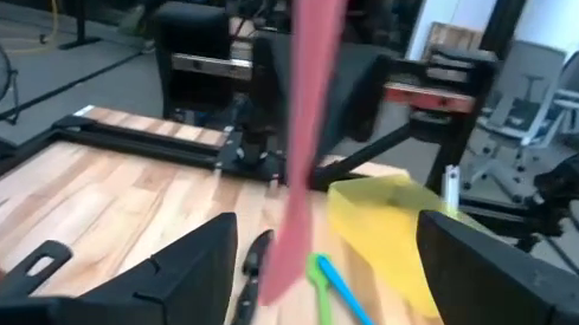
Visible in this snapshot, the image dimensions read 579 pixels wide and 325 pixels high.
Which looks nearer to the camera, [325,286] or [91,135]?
[325,286]

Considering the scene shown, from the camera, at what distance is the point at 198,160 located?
738 mm

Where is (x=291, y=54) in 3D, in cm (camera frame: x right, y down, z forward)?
(0.1, -5.2, 18.4)

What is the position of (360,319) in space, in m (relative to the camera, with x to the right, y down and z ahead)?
(0.088, 0.194, 0.468)

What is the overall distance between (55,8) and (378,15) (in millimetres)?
5368

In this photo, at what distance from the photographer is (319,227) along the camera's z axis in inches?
24.97

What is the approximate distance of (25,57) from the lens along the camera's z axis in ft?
12.200

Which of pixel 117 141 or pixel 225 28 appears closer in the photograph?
pixel 225 28

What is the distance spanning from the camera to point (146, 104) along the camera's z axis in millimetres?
3235

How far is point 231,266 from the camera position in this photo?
9.8 cm

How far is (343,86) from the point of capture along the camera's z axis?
0.559 feet

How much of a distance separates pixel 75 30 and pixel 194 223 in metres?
4.969

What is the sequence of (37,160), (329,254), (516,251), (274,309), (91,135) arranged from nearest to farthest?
(516,251), (274,309), (329,254), (37,160), (91,135)

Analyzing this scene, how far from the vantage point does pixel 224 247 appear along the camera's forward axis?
9.0 cm

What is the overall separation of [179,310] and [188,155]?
0.705 m

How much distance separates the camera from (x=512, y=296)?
67mm

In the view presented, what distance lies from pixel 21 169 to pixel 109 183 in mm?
137

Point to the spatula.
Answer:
[306,124]
